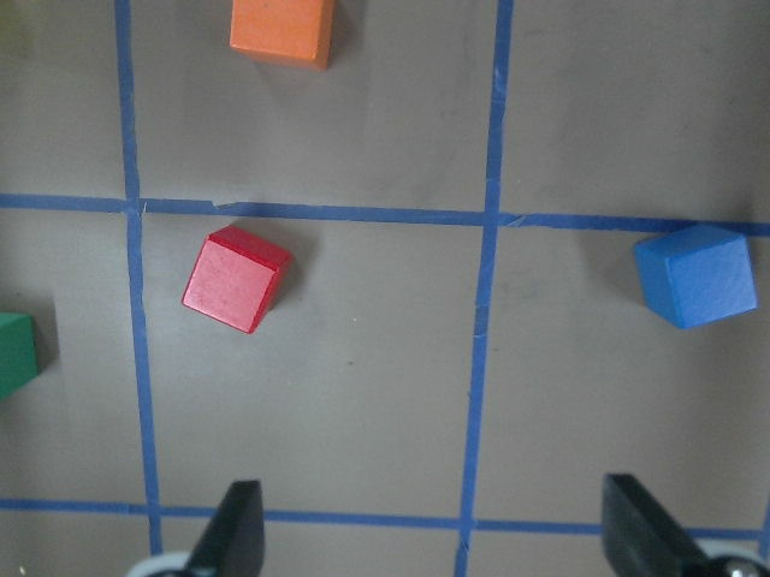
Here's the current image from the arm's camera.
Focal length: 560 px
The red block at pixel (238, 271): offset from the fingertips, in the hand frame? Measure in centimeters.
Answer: 10.4 cm left / 4.8 cm up / 19.0 cm forward.
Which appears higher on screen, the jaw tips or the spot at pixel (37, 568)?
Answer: The jaw tips.
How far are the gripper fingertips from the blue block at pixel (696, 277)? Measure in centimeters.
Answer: Roughly 25.9 cm.
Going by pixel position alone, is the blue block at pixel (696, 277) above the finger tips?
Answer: Yes.
